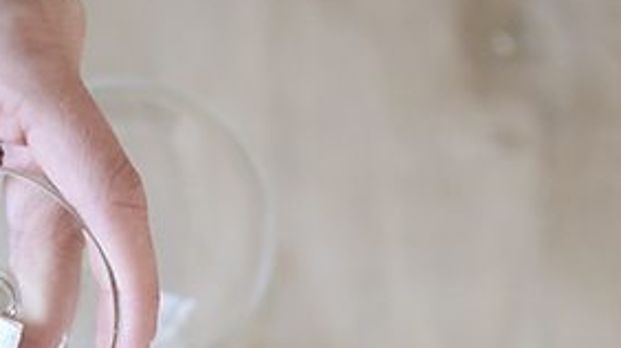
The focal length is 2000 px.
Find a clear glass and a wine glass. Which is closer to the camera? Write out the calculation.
Clear glass: at (194, 219), depth ≈ 65.6 cm
Wine glass: at (7, 274), depth ≈ 54.7 cm
Comparison: 54.7 < 65.6
Closer to the camera: wine glass
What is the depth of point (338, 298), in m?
0.688
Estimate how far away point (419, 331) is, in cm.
69.2
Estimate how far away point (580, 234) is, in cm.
70.3
